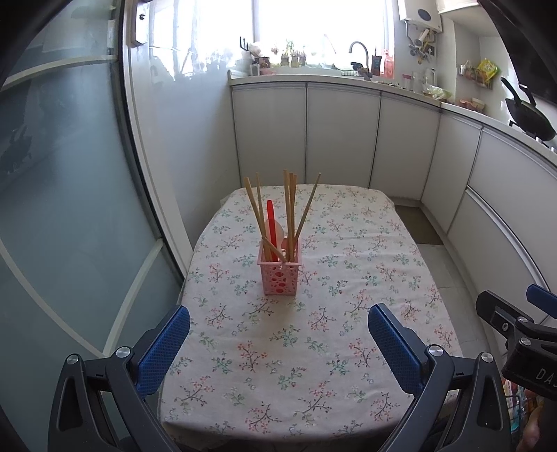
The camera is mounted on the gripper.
- In this picture, how far from the camera is the red utensil located at <271, 222>? I need it in inches.
- 15.8 inches
- Along the viewing direction, how far away is the pink perforated utensil holder located at <278, 274>? I need it in inches.
- 15.8 inches
- Quick one: the floral tablecloth located at <331, 333> or pixel <239, 162>, which is farther out from the camera?
- pixel <239, 162>
- Need the closer of pixel <412, 142> and pixel <140, 163> to the camera.
- pixel <140, 163>
